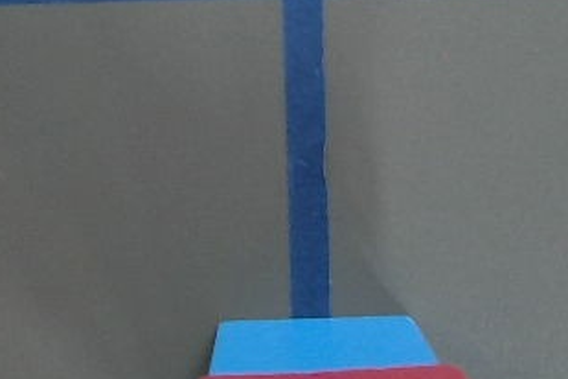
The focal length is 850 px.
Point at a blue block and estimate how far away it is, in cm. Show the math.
Position in the image: (337, 343)
Edges: (215, 348), (426, 341)
Apparent size = √((426 − 215)² + (348 − 341)²) = 211 px
Actual size ≈ 4.8 cm
Depth = focal length × actual size / apparent size = 850 × 4.8 / 211 = 19.3 cm
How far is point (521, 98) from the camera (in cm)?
21.3
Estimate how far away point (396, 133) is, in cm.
21.3
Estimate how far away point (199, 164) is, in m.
0.213
